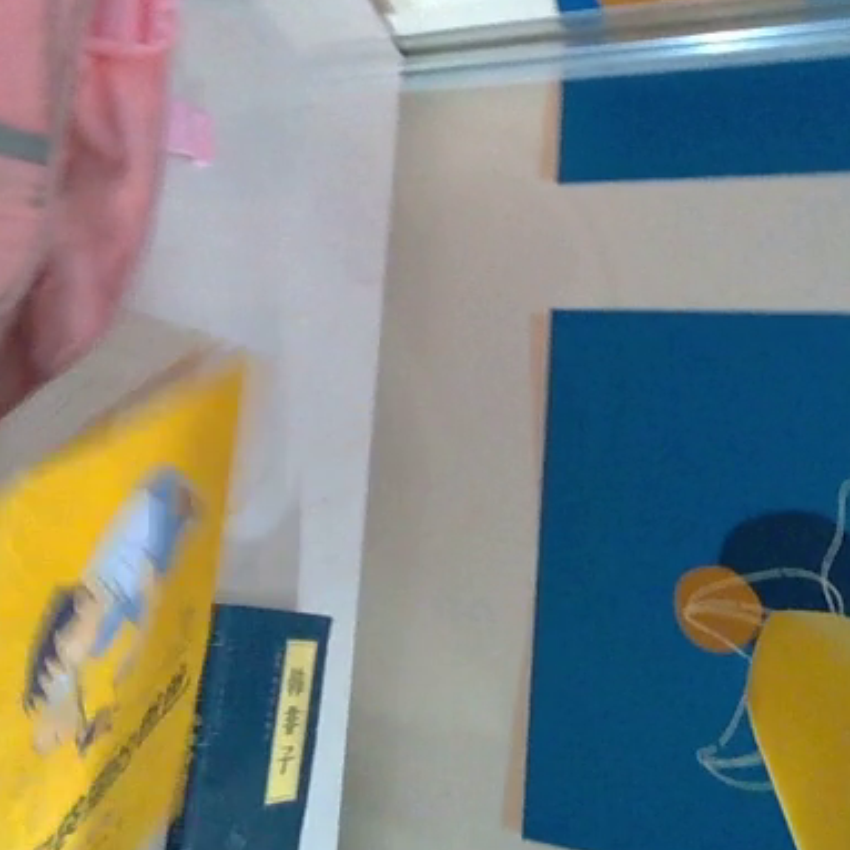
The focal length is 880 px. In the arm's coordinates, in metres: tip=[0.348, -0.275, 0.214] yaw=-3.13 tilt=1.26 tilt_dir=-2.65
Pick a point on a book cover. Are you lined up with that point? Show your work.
Book cover: pixel (83, 513)
Going straight down, the gripper lands: left of the picture
Gap right in the picture ≈ 0.105 m
Gap up in the picture ≈ -0.008 m
Picture right, in the arm's axes = (cos(yaw), sin(yaw)) = (cos(-3.13), sin(-3.13)) = (-1.000, -0.012)
Picture up, in the arm's axes = (-sin(yaw), cos(yaw)) = (0.012, -1.000)
Move = gap right * picture right + gap up * picture up = 0.105 * (-1.000, -0.012) + (-0.008) * (0.012, -1.000) = (-0.105, 0.007) m
New position = tip + move = (0.348, -0.275) + (-0.105, 0.007) = (0.243, -0.268) m
Length of the move = sqrt((-0.105)^2 + 0.007^2) = 0.105 m
Lined up (within 0.02 m)? 0.105 >= 0.02, so no
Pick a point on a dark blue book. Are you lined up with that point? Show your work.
Dark blue book: pixel (260, 686)
Going straight down, the gripper lands: left of the picture
Gap right in the picture ≈ 0.365 m
Gap up in the picture ≈ -0.158 m
Picture right, in the arm's axes = (cos(yaw), sin(yaw)) = (cos(-3.13), sin(-3.13)) = (-1.000, -0.012)
Picture up, in the arm's axes = (-sin(yaw), cos(yaw)) = (0.012, -1.000)
Move = gap right * picture right + gap up * picture up = 0.365 * (-1.000, -0.012) + (-0.158) * (0.012, -1.000) = (-0.367, 0.154) m
New position = tip + move = (0.348, -0.275) + (-0.367, 0.154) = (-0.019, -0.121) m
Length of the move = sqrt((-0.367)^2 + 0.154^2) = 0.398 m
Lined up (within 0.02 m)? 0.398 >= 0.02, so no
